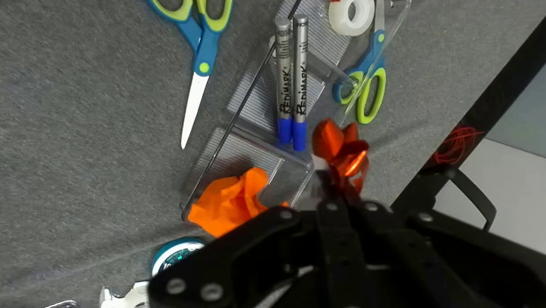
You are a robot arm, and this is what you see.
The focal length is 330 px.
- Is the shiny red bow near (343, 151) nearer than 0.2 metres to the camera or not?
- yes
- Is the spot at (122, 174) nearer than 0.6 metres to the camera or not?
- yes
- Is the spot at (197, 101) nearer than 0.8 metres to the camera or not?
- yes
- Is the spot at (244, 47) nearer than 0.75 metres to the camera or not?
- yes
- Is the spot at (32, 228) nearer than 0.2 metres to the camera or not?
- no
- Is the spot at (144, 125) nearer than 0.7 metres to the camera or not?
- yes
